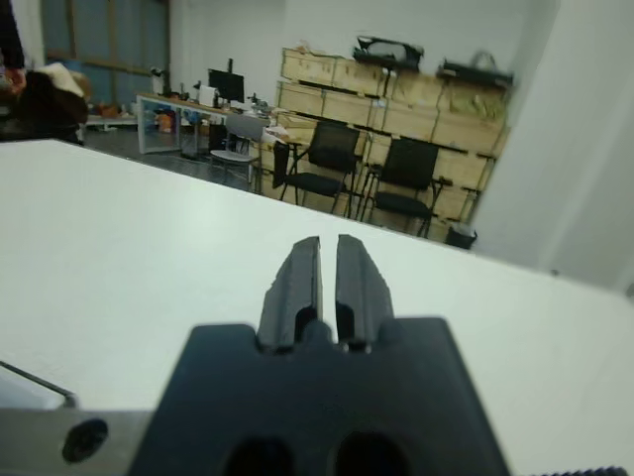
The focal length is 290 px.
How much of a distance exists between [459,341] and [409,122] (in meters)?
2.637

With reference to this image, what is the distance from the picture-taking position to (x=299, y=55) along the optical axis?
116.74 inches

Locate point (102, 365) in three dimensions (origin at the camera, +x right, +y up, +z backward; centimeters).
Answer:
(-16.7, -8.3, -21.7)

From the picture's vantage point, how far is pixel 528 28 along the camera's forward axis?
2455 mm

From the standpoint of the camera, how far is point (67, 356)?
217 millimetres

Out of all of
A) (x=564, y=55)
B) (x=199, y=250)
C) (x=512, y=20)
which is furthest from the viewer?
(x=512, y=20)

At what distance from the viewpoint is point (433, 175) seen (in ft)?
8.623

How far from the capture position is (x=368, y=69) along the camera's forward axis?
2800mm

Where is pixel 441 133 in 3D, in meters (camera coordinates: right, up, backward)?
(0.984, 1.044, -2.533)

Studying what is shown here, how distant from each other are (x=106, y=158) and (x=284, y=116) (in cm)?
278.3

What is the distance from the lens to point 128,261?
0.340 metres

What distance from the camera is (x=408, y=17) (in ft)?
8.876

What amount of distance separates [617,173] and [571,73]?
770 mm

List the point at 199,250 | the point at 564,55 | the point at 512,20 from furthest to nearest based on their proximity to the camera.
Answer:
1. the point at 512,20
2. the point at 564,55
3. the point at 199,250

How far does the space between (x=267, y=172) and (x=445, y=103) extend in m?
1.776

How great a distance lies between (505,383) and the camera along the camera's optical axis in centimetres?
29.5

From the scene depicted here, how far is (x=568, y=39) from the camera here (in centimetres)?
198.7

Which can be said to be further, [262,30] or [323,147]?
[262,30]

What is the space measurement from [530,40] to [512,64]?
0.777 ft

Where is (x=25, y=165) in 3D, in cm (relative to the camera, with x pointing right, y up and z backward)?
(-57.4, 17.0, -54.1)

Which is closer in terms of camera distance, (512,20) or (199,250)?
(199,250)

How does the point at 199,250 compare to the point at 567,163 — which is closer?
the point at 199,250

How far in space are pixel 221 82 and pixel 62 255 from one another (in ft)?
14.151
